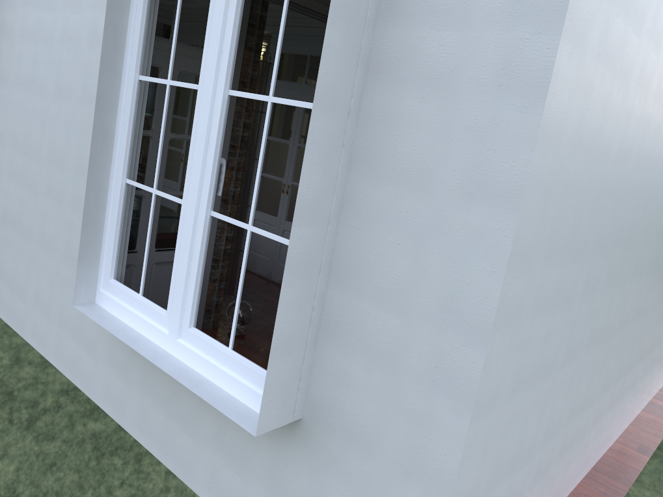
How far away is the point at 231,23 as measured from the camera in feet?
7.99

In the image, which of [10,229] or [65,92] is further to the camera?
[10,229]

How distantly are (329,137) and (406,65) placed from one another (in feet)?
1.23

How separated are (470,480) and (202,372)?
1.24 metres

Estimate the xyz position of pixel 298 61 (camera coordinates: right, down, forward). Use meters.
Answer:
(-0.37, -2.06, 6.25)

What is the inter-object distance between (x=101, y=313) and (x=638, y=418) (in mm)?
4231

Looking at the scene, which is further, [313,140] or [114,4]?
[114,4]

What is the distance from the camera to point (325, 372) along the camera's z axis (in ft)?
7.71

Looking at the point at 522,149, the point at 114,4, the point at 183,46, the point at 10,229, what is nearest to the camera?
the point at 522,149

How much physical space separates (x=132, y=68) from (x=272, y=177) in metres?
3.64

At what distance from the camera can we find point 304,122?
6238 millimetres

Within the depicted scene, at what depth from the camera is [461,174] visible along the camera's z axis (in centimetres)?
191

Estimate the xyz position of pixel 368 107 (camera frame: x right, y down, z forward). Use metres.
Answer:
(0.14, -0.53, 2.14)

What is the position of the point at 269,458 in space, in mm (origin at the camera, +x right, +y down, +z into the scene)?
(-275, 924, 2588)

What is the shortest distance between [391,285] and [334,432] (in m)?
0.67

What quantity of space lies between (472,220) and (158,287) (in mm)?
3174

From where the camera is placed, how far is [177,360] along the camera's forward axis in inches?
108

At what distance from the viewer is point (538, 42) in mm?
1725

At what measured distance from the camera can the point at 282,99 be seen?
2298 millimetres

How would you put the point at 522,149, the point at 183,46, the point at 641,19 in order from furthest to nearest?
the point at 183,46 → the point at 641,19 → the point at 522,149

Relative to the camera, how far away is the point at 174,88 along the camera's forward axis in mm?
4072

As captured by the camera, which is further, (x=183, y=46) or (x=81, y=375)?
(x=183, y=46)

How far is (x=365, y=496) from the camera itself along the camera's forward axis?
2.25 metres
